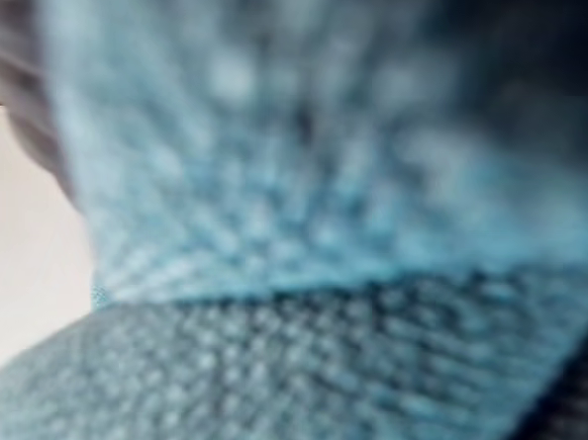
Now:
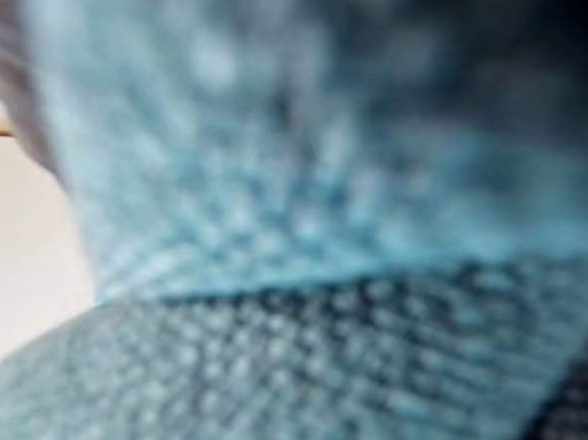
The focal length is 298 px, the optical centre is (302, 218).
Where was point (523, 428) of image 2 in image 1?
on the gripper
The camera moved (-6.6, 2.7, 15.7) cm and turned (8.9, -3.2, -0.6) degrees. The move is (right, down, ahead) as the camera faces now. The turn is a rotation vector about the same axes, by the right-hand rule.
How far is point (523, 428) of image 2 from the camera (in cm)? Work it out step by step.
In image 1: it moves with the camera, so can't triangulate
Depth ≈ 4.7 cm
